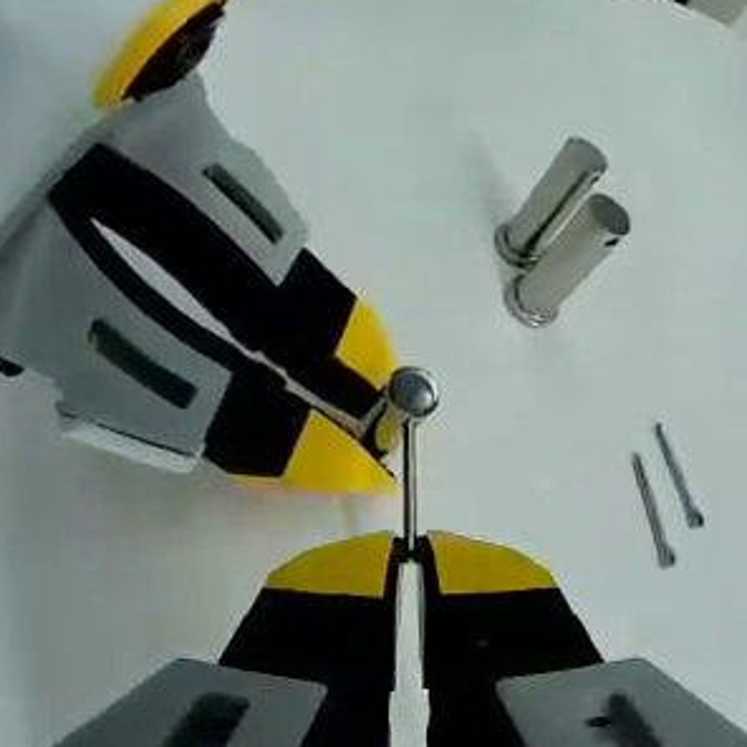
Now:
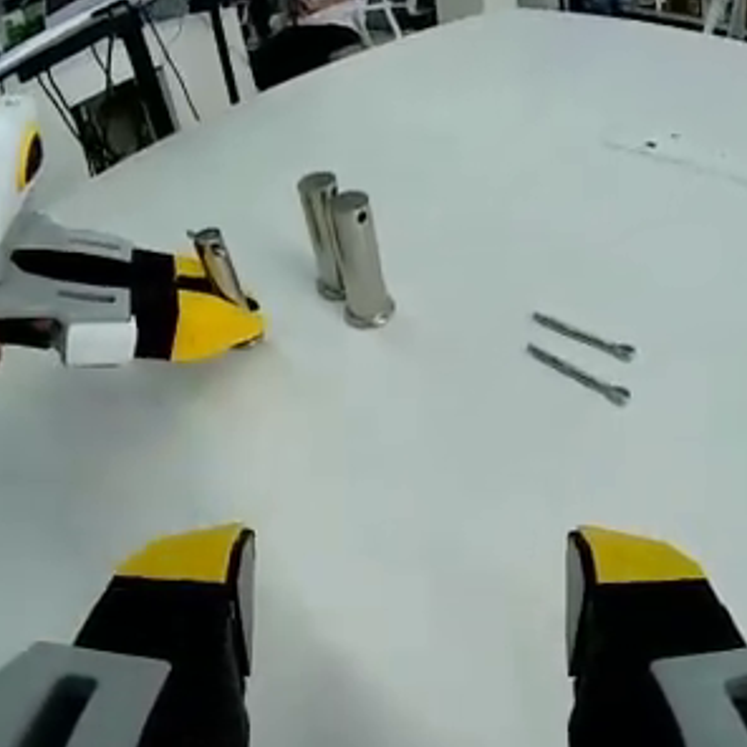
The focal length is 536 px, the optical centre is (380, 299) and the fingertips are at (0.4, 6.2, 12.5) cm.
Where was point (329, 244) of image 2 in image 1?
[555, 224]
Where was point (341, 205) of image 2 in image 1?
[600, 212]
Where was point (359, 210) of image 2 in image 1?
[615, 236]
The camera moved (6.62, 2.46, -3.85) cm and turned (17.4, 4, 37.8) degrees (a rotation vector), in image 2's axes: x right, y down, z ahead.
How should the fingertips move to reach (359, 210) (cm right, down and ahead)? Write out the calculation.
In image 1: (615, 236)
Lens distortion: significant, but it mostly cancels in the depth
Corrected for the turn = (615, 236) rotated by (-17.4, -4, -37.8) degrees = (536, 274)
Disparity in x = 536 - 359 = 177 px
Pixels from centre = 536 - 380 = 156 px
Depth = (focal length * move right - pixels from centre * move ahead) / disparity = (536 * 6.62 - 156 * (-3.85)) / 177 = (3548.32 - (-600.6)) / 177 = 4148.92 / 177 = 23.4 cm
Right of the camera = (x - centre x) * depth / focal length = (359 - 380) * 23.4 / 536 = -0.9 cm
Down from the camera = (y - centre y) * depth / focal length = (210 - 299) * 23.4 / 536 = -3.9 cm
From the fingertips = (right, down, depth) - fingertips = (-0.9, -3.9, 23.4) - (0.4, 6.2, 12.5) = (-1.3, -10.1, 10.9) cm
Would closing now pinch that exact spot? no
